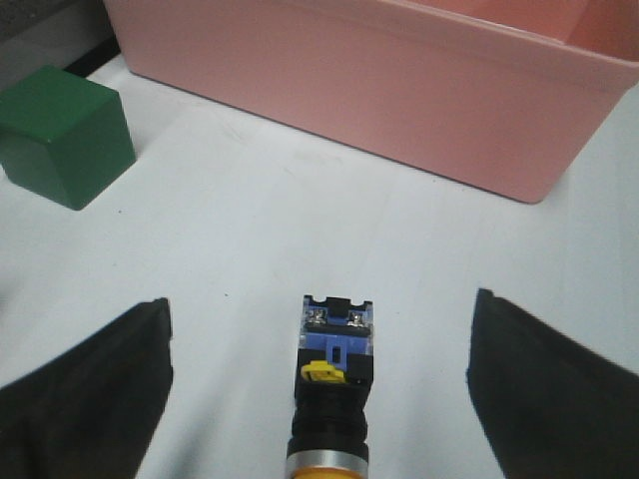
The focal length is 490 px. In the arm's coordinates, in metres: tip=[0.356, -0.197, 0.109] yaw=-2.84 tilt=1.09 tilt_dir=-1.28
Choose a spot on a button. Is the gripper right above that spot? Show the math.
Button: at (331, 390)
Spot straight below the gripper: (308, 452)
Error right in the image ≈ 0.008 m
Error up in the image ≈ 0.020 m
Image right, in the arm's axes = (cos(yaw), sin(yaw)) = (cos(-2.84), sin(-2.84)) = (-0.955, -0.297)
Image up, in the arm's axes = (-sin(yaw), cos(yaw)) = (0.297, -0.955)
Move = error right × image right + error up × image up = 0.008 × (-0.955, -0.297) + 0.020 × (0.297, -0.955) = (-0.002, -0.021) m
Target = tip + move = (0.356, -0.197) + (-0.002, -0.021) = (0.354, -0.218) m
Distance to move = √((-0.002)² + (-0.021)²) = 0.021 m
Lined up (within 0.02 m)? 0.021 ≥ 0.02, so no
